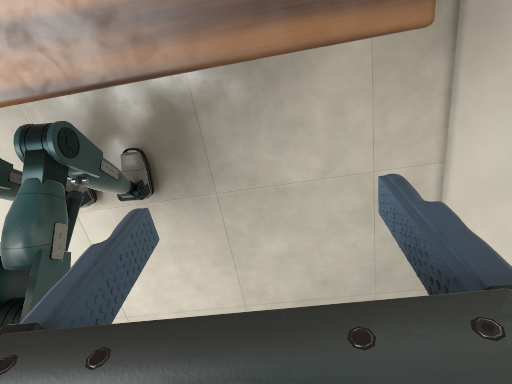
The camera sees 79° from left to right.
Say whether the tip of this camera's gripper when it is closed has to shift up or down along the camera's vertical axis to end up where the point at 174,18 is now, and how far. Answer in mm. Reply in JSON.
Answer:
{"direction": "up", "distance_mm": 173}

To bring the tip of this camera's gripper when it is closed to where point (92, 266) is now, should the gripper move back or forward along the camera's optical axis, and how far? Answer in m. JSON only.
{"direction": "back", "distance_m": 0.039}

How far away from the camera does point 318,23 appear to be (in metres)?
0.289

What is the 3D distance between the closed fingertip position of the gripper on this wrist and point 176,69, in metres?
0.225

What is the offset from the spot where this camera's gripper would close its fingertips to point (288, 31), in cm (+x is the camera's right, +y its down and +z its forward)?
(2.8, -16.1, 14.1)

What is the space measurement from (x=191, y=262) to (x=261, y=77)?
2.725 feet

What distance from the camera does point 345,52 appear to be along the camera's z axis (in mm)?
975

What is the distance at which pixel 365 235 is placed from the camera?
1.266 m

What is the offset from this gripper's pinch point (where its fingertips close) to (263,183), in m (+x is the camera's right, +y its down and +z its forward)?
(0.026, -0.041, 1.034)

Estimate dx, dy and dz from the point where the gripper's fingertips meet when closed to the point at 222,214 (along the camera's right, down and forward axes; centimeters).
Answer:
(-13.8, 8.2, 110.3)

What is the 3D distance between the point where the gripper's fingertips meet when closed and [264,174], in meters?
1.021

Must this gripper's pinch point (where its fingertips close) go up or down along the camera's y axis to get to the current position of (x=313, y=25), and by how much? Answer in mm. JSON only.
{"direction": "up", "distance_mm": 165}

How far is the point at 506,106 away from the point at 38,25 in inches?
37.86

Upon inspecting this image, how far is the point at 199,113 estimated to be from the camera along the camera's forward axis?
3.548ft

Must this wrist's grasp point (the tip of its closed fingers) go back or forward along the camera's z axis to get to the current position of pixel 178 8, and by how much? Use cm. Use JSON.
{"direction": "forward", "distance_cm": 13.7}

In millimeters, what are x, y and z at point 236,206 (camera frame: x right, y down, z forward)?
(-78, 58, 1236)

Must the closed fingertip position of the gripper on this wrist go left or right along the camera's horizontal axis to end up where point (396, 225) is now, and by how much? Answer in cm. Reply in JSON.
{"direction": "right", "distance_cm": 5.3}

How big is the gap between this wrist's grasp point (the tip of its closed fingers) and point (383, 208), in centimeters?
5.6

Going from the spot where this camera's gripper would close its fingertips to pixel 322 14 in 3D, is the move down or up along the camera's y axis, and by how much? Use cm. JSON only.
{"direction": "up", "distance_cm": 17.3}

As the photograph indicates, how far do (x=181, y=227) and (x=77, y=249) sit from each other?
1.628 feet
